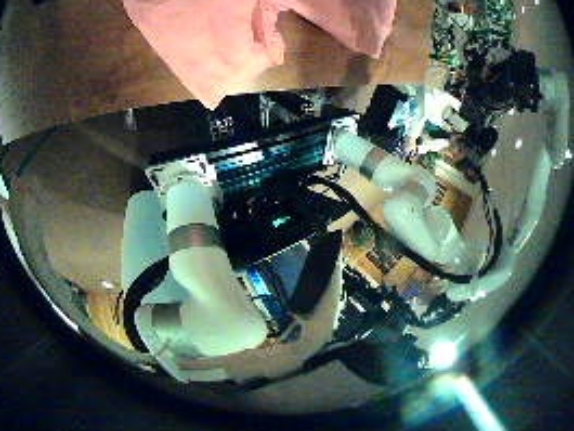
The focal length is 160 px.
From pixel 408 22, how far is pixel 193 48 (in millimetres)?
633

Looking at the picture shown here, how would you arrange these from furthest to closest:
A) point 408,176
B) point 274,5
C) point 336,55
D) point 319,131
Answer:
point 319,131 → point 408,176 → point 336,55 → point 274,5

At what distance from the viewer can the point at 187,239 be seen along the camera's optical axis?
243mm

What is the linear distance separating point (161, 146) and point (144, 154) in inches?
5.49

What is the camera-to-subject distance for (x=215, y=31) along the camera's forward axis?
0.10 meters

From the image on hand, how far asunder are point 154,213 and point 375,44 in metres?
1.26

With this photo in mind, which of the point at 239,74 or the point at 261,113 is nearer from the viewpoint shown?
the point at 239,74

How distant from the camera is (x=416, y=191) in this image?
31.7cm

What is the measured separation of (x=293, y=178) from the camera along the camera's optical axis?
507 mm

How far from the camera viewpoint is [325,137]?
437 mm

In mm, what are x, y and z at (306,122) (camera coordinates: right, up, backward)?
(55, 238, -386)

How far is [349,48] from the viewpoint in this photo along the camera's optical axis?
0.641ft

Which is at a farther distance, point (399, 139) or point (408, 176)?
point (399, 139)

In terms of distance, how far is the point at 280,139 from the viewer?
0.36 meters

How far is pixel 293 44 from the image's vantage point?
15.2 cm

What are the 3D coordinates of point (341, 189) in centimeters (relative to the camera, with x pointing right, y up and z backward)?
(13.9, 5.9, -42.7)

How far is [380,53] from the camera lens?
221 millimetres

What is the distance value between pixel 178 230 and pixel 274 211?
1.031 ft

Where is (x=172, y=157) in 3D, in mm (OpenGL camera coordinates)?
(-232, 90, -279)

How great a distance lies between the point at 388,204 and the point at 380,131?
2.089 feet

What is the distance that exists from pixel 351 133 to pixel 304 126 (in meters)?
0.17

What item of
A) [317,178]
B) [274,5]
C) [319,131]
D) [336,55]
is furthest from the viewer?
[317,178]
